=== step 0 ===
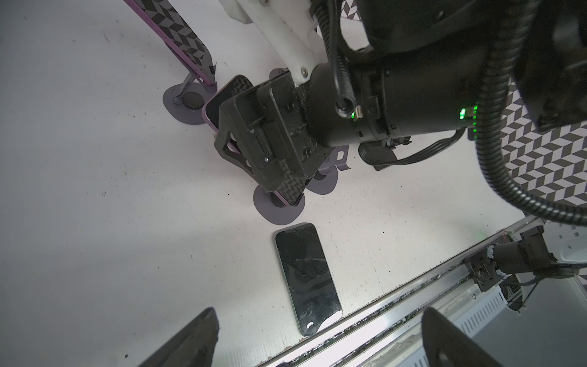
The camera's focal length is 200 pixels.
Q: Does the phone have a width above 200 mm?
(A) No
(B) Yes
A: A
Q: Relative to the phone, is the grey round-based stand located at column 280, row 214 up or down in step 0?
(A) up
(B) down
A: A
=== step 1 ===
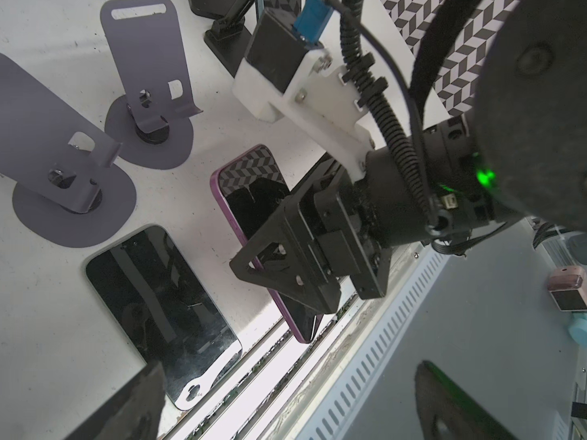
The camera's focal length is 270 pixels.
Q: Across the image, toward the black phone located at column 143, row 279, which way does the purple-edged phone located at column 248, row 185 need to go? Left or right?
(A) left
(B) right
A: A
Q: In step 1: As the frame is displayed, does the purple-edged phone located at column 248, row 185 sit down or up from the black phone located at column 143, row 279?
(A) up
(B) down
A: A
